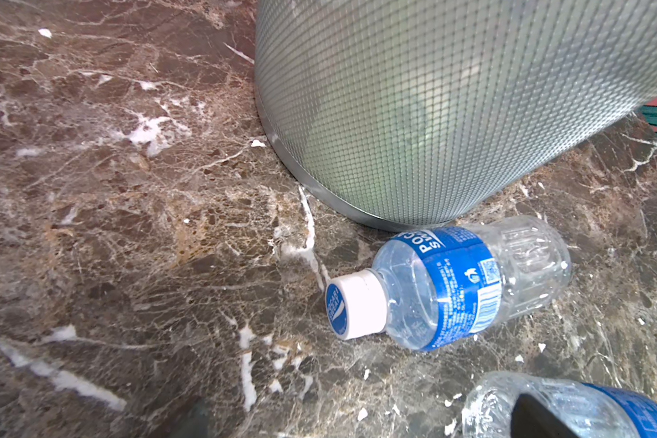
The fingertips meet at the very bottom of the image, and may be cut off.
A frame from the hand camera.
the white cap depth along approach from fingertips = 6.5 cm.
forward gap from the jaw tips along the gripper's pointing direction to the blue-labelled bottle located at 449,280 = 7.1 cm.
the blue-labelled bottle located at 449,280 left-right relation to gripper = Right.
